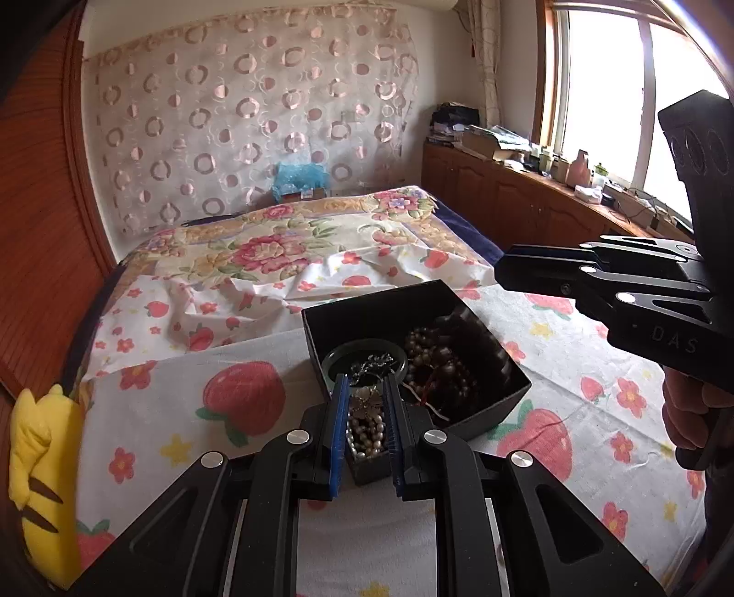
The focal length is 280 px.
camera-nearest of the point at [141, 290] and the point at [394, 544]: the point at [394, 544]
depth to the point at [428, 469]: 0.070 m
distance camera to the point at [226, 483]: 0.060 m
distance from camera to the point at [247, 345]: 0.260 m
